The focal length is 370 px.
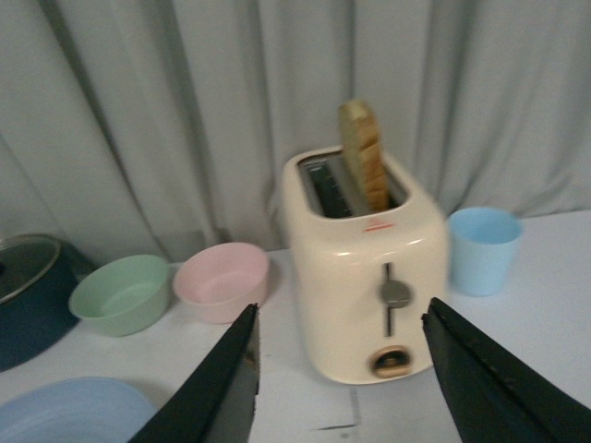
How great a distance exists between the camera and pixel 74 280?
48.1 cm

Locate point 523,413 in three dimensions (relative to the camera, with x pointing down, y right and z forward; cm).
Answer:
(3.1, 3.8, 6.0)

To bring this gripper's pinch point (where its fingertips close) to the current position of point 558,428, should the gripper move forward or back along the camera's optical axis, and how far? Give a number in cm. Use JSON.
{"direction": "back", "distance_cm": 4.3}

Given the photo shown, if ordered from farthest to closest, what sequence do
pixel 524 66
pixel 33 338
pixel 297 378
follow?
pixel 33 338 → pixel 524 66 → pixel 297 378

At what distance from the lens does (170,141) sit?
0.419 meters

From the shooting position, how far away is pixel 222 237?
1.726 feet

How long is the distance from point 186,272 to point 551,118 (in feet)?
1.608

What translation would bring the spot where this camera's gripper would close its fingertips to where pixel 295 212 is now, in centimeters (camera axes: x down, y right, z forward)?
(-3.4, -0.8, 22.7)

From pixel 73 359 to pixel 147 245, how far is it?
170 mm

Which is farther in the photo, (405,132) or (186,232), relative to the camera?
(186,232)

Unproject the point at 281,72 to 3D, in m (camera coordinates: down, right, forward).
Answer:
(-0.160, -0.015, 0.382)

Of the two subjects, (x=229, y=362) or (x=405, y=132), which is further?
(x=405, y=132)

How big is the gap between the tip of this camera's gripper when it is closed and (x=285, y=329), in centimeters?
33.6

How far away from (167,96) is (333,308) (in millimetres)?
282

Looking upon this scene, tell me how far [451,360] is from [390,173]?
0.967ft

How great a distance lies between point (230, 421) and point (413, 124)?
0.397m

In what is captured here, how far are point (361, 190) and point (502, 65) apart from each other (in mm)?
218

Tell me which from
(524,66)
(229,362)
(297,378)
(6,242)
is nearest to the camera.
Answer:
(229,362)

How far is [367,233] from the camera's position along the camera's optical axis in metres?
0.280

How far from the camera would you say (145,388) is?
0.382 meters

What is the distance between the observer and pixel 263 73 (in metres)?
0.393

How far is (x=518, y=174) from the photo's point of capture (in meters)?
0.483

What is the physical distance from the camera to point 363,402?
0.326m

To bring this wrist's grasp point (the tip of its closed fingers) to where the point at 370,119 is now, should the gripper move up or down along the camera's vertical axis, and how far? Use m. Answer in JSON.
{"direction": "up", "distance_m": 0.113}

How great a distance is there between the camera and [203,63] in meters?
0.373

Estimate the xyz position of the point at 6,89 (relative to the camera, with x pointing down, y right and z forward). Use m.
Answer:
(-0.143, -0.305, 0.384)

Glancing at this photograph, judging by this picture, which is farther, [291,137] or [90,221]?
[90,221]
